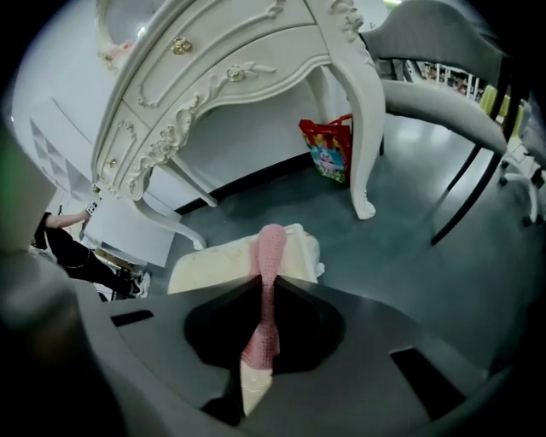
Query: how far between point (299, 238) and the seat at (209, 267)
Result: 0.123m
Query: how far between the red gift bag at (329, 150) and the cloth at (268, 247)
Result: 0.536m
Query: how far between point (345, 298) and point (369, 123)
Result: 0.316m
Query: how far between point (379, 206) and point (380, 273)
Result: 0.283m
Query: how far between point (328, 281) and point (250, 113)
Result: 0.810m
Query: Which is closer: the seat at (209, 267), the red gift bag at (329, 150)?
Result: The seat
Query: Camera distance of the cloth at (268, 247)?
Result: 0.107m
